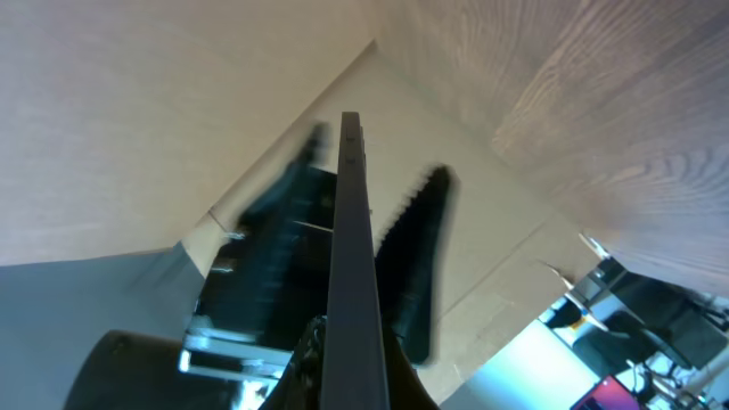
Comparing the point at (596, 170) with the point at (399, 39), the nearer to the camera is the point at (596, 170).
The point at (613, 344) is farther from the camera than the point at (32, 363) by 116 centimetres.
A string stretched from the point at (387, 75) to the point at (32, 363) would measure 225 centimetres.
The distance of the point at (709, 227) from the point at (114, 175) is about 85 centimetres.
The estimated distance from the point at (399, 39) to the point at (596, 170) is 45 centimetres.
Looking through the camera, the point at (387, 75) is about 98 centimetres away.
